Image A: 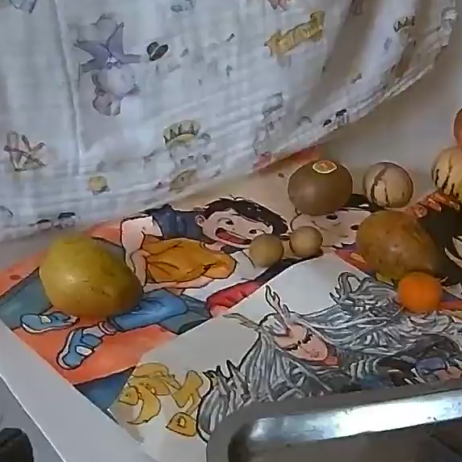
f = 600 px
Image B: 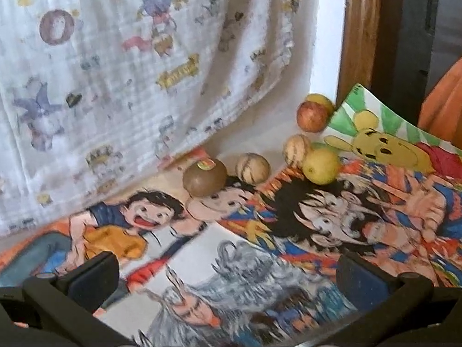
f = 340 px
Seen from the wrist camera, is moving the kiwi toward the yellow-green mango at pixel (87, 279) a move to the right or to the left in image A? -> Left.
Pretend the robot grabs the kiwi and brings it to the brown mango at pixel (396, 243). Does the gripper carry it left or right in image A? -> Right.
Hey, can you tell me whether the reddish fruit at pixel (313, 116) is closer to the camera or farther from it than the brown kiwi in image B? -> Farther.
